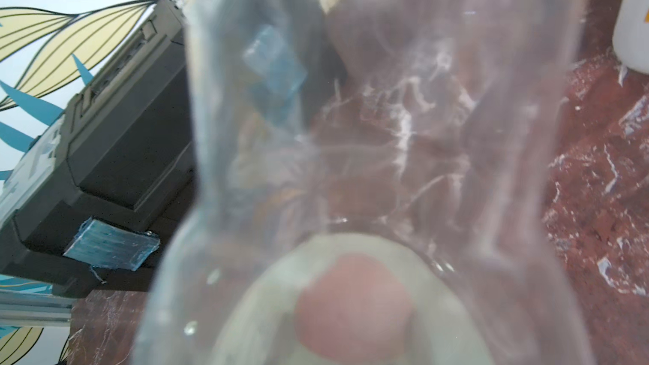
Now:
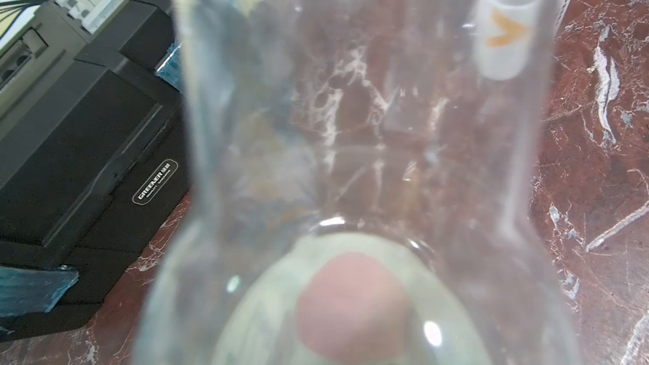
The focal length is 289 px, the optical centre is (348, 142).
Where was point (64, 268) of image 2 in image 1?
[149, 233]
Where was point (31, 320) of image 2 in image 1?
[121, 275]
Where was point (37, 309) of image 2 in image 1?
[126, 266]
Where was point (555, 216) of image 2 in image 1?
out of view
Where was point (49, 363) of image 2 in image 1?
[135, 316]
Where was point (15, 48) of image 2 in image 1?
[136, 36]
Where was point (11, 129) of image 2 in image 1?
[119, 102]
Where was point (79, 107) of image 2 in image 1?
[171, 85]
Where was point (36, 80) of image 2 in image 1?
[143, 61]
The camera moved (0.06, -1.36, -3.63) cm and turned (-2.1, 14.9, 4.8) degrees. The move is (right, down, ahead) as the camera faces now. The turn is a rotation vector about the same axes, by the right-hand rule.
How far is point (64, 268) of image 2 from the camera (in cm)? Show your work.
Same point in image 1: (149, 233)
Lens distortion: small, but non-square pixels can throw off triangulation
Estimated depth: about 30.1 cm
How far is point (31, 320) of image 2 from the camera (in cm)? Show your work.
Same point in image 1: (121, 275)
Lens distortion: small, but non-square pixels can throw off triangulation
Estimated depth: about 30.0 cm
